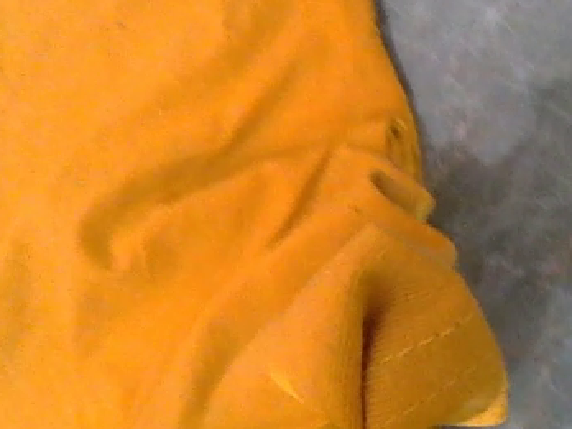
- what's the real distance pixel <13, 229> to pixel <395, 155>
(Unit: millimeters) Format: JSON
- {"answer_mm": 156}
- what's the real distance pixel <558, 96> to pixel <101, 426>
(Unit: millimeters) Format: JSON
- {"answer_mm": 209}
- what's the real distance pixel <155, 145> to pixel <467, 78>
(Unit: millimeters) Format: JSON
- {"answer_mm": 110}
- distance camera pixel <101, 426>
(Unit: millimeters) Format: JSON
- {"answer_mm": 263}
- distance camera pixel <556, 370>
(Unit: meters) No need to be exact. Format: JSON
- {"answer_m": 0.19}
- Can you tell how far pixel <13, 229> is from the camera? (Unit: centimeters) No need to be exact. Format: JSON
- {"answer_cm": 27}
